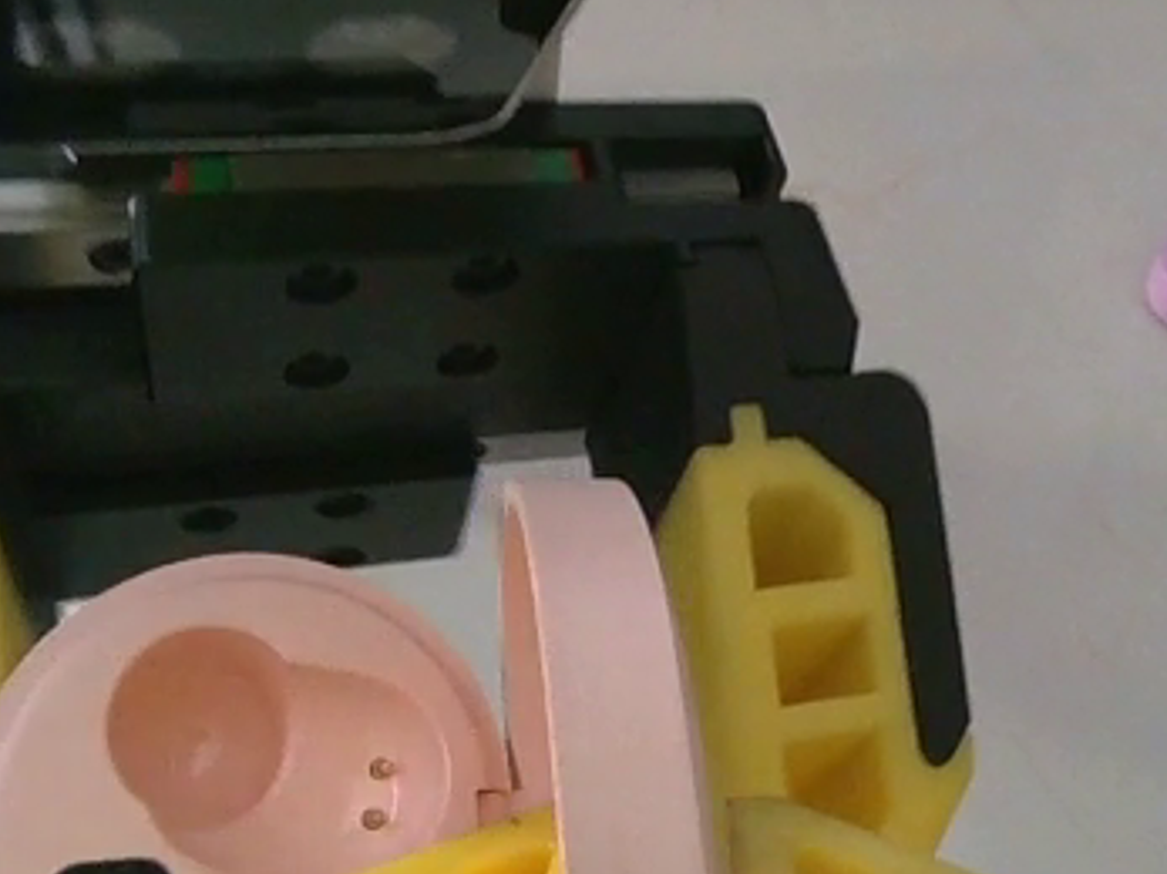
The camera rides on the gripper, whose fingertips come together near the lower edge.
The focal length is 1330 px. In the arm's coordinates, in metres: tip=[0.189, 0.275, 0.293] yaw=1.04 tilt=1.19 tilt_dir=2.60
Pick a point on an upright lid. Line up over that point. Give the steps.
Upright lid: pixel (593, 727)
Spot straight below the gripper: (671, 862)
Gap right in the picture ≈ -0.005 m
Gap up in the picture ≈ -0.002 m
Picture right, in the arm's axes = (cos(yaw), sin(yaw)) = (cos(1.04), sin(1.04)) = (0.506, 0.862)
Picture up, in the arm's axes = (-sin(yaw), cos(yaw)) = (-0.862, 0.506)
Move = gap right × picture right + gap up × picture up = -0.005 × (0.506, 0.862) + (-0.002) × (-0.862, 0.506) = (-0.001, -0.005) m
Goal = tip + move = (0.189, 0.275) + (-0.001, -0.005) = (0.188, 0.270) m
Distance to move = √((-0.001)² + (-0.005)²) = 0.005 m
Lined up already (within 0.02 m)? 0.005 < 0.02, so yes
